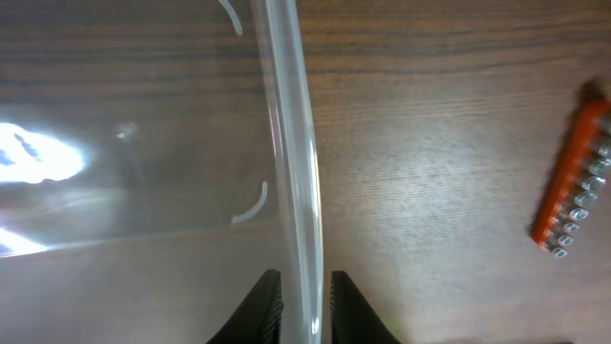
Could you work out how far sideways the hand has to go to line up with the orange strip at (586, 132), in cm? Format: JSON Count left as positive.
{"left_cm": -18.4}
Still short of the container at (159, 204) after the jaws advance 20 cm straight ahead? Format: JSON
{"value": false}
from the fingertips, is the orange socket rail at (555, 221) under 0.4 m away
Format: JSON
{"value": true}
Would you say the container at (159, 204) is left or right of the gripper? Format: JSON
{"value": "left"}
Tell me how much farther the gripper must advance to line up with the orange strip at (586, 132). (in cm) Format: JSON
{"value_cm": 12.2}
